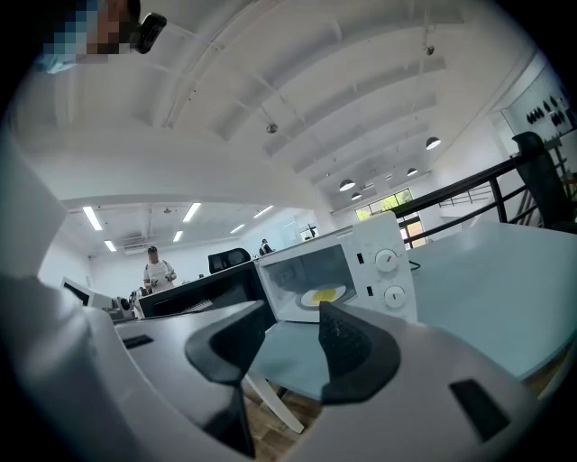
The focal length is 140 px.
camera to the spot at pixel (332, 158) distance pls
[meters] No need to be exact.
4.26 meters

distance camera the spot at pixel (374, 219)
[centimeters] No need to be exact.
22 centimeters

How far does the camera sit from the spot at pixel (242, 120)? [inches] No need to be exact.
86 inches

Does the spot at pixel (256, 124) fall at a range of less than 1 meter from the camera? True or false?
false

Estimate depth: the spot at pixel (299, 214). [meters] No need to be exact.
5.66 meters

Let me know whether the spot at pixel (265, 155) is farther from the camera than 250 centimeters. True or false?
true

